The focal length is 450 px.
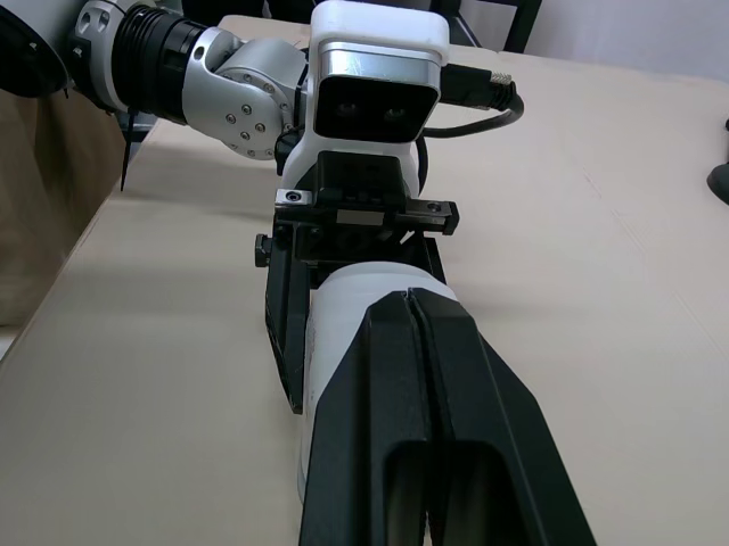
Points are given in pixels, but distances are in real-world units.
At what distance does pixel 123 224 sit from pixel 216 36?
0.128 meters

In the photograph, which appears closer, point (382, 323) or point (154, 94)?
point (382, 323)

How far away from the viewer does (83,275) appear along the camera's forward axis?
0.788 ft

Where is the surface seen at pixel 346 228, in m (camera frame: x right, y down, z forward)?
(-0.008, -0.019, 0.170)

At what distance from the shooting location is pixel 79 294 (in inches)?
9.06

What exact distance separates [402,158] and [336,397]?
14.3 cm

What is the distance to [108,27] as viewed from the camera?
0.233 meters

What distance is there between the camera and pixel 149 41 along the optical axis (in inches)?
9.19

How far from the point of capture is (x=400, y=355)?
6.7 cm

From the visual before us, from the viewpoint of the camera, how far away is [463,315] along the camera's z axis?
76mm

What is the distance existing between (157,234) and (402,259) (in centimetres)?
17.3

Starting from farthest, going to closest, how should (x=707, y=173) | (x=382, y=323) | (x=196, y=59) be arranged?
(x=707, y=173) → (x=196, y=59) → (x=382, y=323)

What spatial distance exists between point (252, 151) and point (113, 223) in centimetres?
10.5

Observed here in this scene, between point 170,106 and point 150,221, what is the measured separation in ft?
0.248

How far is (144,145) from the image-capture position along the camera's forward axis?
0.359 meters

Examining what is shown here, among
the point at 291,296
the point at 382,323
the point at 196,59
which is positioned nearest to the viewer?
the point at 382,323

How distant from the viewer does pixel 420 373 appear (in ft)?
0.219

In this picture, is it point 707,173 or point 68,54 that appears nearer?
point 68,54

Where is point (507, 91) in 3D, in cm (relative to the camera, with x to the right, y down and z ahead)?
(5.0, -6.5, 15.5)

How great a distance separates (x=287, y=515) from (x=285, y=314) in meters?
0.072

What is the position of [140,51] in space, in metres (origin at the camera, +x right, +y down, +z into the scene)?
(-0.121, -0.121, 0.235)

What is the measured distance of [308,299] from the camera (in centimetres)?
16.3
